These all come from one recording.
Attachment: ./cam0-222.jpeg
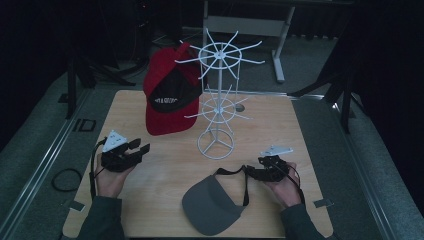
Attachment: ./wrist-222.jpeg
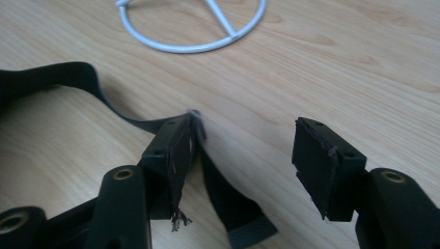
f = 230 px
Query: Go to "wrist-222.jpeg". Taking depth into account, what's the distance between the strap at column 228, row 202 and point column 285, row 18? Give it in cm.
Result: 17.0
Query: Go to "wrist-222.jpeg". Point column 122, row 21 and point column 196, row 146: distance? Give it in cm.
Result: 14.4
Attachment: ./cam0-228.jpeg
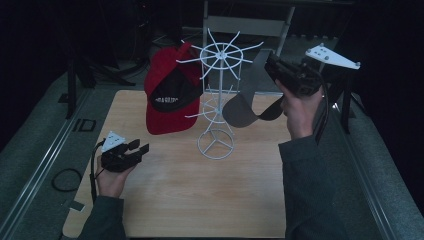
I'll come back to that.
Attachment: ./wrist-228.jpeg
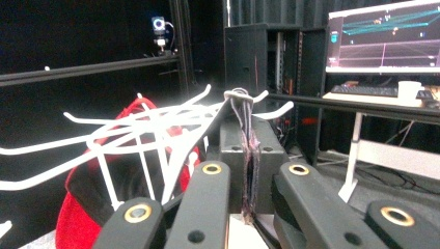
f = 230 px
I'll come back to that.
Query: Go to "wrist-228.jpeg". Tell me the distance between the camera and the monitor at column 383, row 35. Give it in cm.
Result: 117.6
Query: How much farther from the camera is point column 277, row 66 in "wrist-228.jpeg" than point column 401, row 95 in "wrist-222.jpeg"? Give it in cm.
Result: 172.5
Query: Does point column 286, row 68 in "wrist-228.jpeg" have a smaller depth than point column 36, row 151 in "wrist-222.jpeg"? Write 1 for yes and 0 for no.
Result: 0
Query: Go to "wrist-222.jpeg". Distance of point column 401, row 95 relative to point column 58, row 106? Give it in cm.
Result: 25.7
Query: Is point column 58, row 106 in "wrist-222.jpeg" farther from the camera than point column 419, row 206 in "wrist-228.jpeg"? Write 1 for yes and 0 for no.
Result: 0
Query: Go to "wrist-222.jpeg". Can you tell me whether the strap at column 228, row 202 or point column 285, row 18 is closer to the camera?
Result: strap at column 228, row 202
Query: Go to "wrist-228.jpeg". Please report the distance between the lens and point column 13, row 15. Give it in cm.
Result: 92.3
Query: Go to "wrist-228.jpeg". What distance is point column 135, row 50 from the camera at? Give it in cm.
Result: 134.7
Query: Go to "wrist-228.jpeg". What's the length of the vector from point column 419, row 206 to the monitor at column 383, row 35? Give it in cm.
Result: 106.4
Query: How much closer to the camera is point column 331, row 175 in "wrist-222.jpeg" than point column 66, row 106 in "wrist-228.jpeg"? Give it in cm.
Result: 102.7
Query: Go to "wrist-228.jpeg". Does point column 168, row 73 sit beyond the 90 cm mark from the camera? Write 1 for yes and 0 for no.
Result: 1
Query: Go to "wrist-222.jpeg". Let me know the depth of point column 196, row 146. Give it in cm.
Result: 15.0
